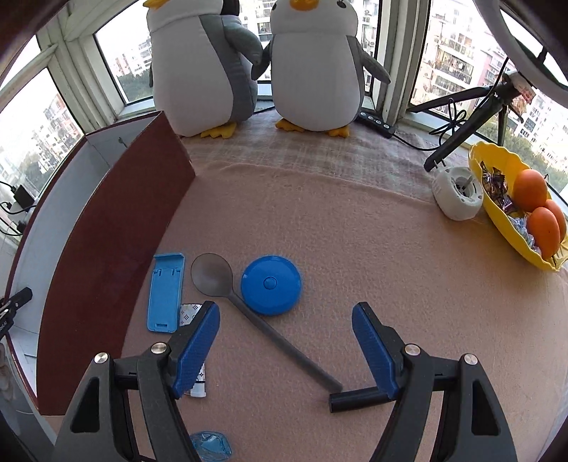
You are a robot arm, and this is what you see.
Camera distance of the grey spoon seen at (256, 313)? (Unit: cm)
17.5 centimetres

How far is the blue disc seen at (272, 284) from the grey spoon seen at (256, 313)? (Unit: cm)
2.8 centimetres

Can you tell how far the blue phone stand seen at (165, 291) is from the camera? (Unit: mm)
186 millimetres

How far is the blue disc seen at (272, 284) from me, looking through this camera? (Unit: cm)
17.4 centimetres

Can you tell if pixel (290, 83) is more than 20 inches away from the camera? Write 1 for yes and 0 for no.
0

